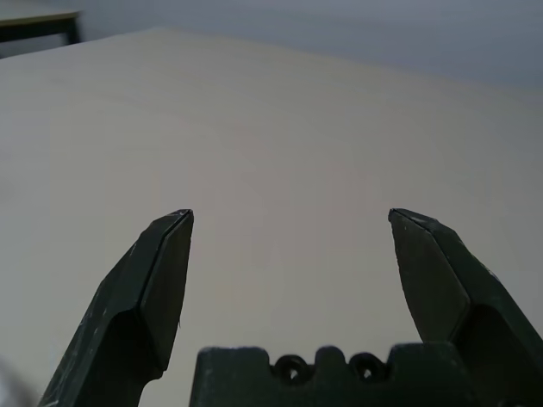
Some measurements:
Of the spot at (214, 178) and the spot at (28, 269), which is a longer way from the camera?
The spot at (214, 178).

Depth to the spot at (359, 297), please.
27.0 centimetres.

What is the direct line distance between the spot at (542, 352) and the spot at (28, 269)?
32.5 centimetres.

What is the distance between the spot at (446, 297) and the spot at (359, 297), measured point to point?
19.3 centimetres.

Find the distance between the spot at (446, 297) and the camera.
8.6 centimetres.

How far off is the spot at (379, 256) from whoever took this picture?
31.0 centimetres.

What's the distance to the spot at (377, 94) from the camera position?
70.9 centimetres.

How far from the camera would you say the spot at (542, 352) is?
6.6 centimetres.

